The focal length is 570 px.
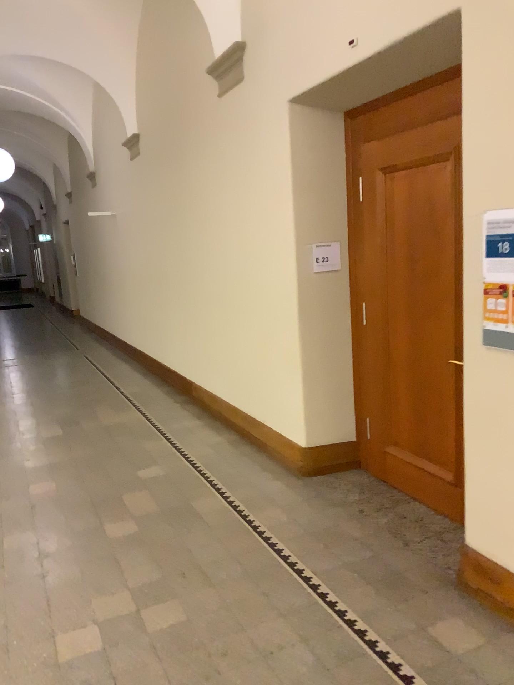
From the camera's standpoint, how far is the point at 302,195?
3.96m

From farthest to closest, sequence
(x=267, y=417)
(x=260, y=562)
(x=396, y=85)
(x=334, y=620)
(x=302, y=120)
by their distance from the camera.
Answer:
1. (x=267, y=417)
2. (x=302, y=120)
3. (x=396, y=85)
4. (x=260, y=562)
5. (x=334, y=620)

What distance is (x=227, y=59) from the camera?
462cm

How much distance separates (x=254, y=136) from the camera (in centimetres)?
434

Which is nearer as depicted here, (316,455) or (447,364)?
(447,364)

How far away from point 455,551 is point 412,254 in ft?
5.72

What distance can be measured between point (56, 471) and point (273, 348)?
2022mm

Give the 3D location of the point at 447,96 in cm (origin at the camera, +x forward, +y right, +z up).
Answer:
(306, 103, 129)

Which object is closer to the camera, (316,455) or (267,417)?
(316,455)

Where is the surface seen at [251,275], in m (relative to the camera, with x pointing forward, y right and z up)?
(4.69, -0.03, 0.49)

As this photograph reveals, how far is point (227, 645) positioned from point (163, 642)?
0.30 meters

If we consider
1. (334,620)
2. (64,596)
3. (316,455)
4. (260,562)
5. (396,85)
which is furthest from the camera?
(316,455)

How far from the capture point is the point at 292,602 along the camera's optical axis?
2783 mm

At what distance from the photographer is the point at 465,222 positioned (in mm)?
2506

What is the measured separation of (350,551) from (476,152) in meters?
2.18

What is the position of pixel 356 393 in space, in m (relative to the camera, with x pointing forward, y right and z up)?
(4.30, 0.76, -0.44)

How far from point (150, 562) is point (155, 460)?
60.2 inches

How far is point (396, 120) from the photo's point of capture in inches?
138

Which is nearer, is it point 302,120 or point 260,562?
point 260,562

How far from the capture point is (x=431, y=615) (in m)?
2.62

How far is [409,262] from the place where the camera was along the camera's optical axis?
3.56 meters

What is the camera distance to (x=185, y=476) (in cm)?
438

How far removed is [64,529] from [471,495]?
2507mm
